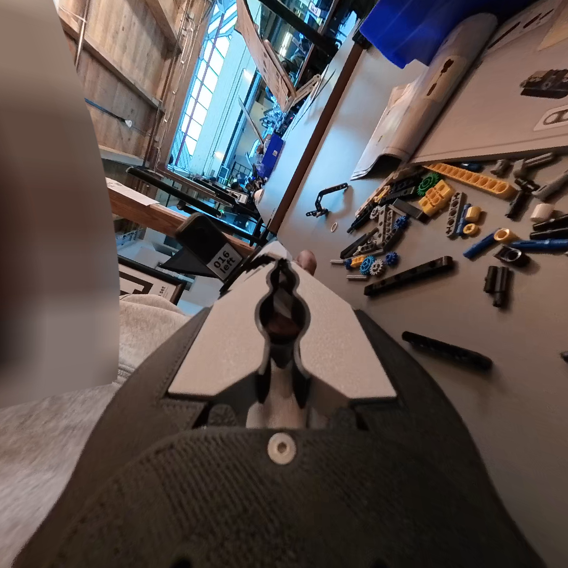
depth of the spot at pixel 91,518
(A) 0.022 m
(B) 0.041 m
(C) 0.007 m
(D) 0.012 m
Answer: B
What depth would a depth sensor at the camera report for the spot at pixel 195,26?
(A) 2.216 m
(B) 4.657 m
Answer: B
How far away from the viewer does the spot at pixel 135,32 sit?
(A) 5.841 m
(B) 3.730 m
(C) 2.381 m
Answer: B
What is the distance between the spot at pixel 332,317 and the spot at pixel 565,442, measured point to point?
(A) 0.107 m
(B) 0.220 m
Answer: A
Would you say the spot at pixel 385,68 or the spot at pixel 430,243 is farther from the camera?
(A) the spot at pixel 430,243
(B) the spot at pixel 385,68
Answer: B
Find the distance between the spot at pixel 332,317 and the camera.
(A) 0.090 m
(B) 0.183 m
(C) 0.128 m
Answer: A
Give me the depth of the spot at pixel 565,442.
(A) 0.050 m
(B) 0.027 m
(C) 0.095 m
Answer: C
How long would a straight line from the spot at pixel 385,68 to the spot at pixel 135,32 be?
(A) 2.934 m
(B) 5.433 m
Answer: B
